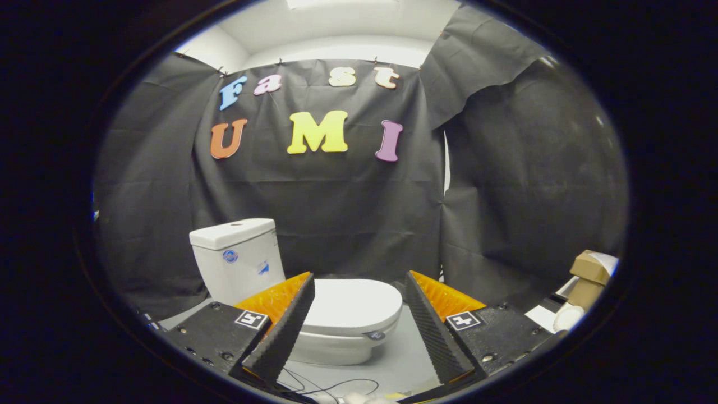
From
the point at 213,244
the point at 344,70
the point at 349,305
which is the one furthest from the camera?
the point at 344,70

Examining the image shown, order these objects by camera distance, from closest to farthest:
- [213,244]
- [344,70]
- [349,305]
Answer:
[213,244]
[349,305]
[344,70]

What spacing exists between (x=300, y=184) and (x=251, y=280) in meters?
0.747

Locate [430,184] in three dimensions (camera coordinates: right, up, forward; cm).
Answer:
(42.8, 14.8, 110.7)

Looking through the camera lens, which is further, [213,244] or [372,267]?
[372,267]

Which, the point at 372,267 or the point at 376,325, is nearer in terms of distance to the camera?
the point at 376,325

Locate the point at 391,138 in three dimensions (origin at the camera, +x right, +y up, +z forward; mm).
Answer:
(186, 513, 1130)

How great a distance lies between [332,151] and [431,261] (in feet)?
3.339

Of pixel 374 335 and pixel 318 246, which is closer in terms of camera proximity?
pixel 374 335

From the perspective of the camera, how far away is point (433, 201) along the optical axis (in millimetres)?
1099

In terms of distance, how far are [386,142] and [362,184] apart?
36.9 centimetres

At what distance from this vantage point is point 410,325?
2.398 feet

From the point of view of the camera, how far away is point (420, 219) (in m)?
1.114

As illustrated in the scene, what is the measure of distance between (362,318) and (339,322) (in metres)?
0.068

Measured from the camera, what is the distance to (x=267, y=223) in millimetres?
626

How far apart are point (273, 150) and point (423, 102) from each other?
116.2 centimetres

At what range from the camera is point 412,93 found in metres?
1.131

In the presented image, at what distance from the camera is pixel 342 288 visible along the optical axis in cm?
62.0

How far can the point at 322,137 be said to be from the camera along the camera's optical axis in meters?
1.050

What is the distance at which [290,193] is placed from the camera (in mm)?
1049

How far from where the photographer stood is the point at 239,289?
1.182ft

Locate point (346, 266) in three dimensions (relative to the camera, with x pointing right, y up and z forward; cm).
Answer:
(-11.6, -47.5, 115.4)

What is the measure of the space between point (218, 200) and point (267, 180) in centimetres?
40.3
